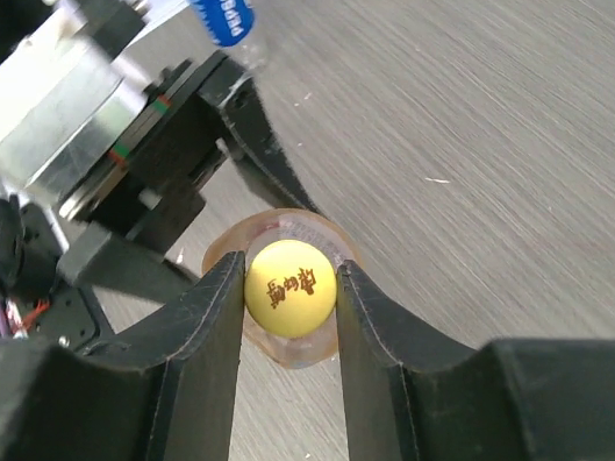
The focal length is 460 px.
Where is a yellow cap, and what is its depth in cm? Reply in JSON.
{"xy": [290, 279], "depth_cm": 13.6}
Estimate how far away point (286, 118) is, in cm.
54.5
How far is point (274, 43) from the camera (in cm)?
59.0
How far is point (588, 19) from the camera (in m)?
0.520
